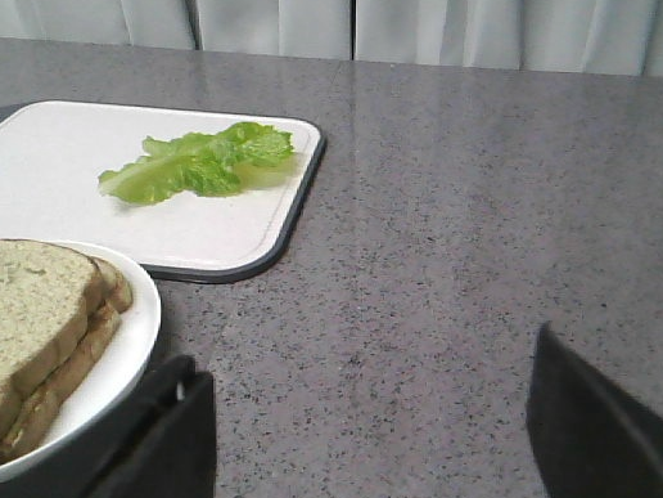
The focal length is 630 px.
What's the horizontal offset of the lettuce from the tool tip in this view?
1. 13.4 cm to the left
2. 13.4 cm to the right
1. 13.4 cm to the left

how far r the fingers from the speckled wholemeal bread at pixel x=23, y=296
1. 29.9 cm
2. 52.9 cm
1. 29.9 cm

So is the plate at pixel x=116, y=373 left of the fingers, or right of them?
1. left
2. right
1. left

If the gripper moves 20 cm in the direction it points, is it still short of the lettuce, or not?
1. No
2. Yes
2. Yes

